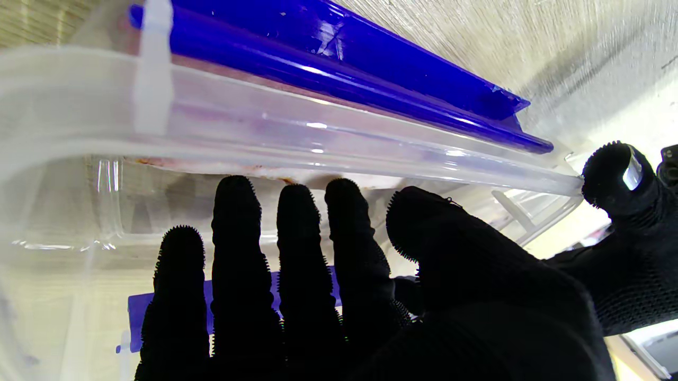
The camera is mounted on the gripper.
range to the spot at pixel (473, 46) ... 13.3 cm
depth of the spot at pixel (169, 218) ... 14.2 cm
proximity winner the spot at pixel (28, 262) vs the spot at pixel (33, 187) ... the spot at pixel (33, 187)
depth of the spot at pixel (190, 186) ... 13.1 cm
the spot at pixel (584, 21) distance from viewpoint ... 14.6 cm
